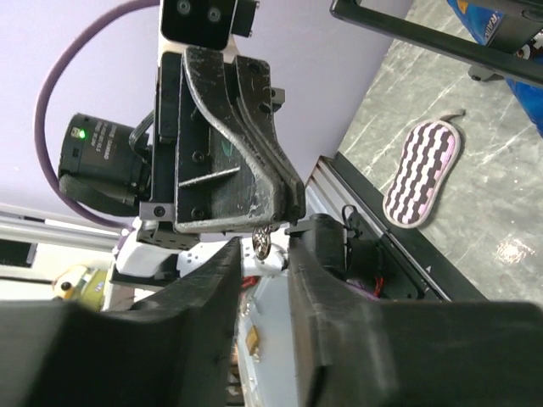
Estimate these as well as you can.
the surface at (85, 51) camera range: 21 in
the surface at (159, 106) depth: 7 in
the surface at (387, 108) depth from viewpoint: 23 in
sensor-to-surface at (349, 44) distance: 24 in
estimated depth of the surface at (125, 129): 10 in
